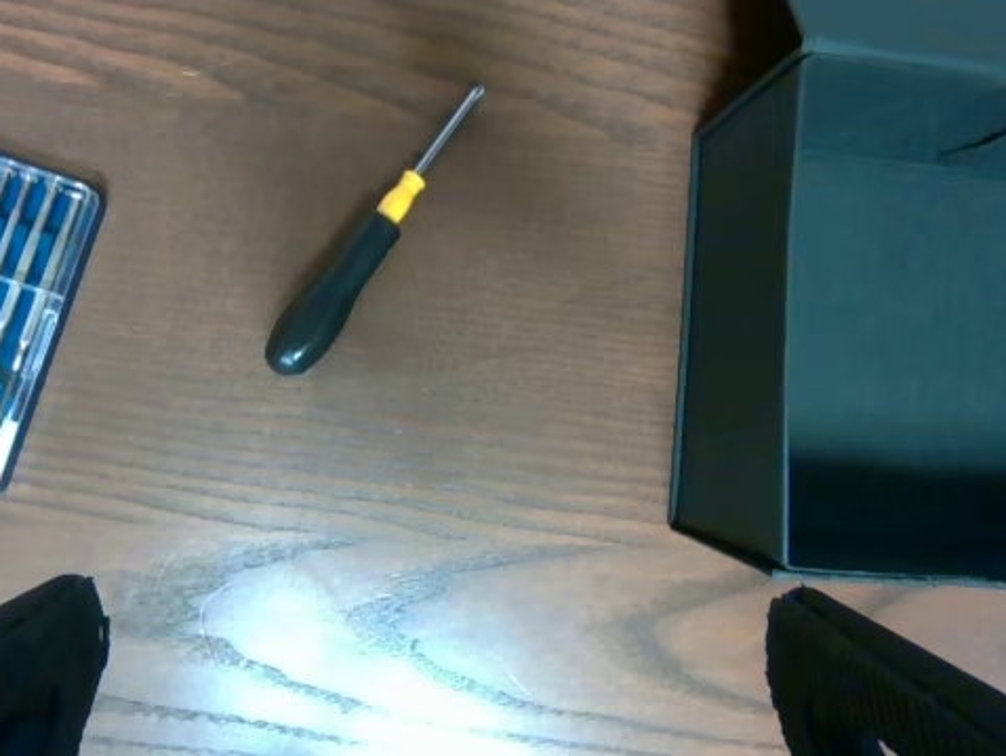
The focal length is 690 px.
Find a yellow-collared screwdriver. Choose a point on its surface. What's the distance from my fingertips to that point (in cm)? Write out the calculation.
Where the fingertips would meet: pixel (433, 620), depth ~ 9.5 cm
Yellow-collared screwdriver: pixel (316, 314), depth ~ 27.4 cm
Ahead = object depth - fingertip depth = 27.4 - 9.5 = 17.9 cm
Right of the fingertips ~ -4.8 cm
Down from the fingertips ~ -5.9 cm
Distance = sqrt(ahead**2 + right**2 + down**2) = sqrt(17.9**2 + (-4.8)**2 + (-5.9)**2) = 19.4 cm
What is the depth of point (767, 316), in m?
0.24
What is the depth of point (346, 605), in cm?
28.7
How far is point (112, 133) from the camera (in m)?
0.28
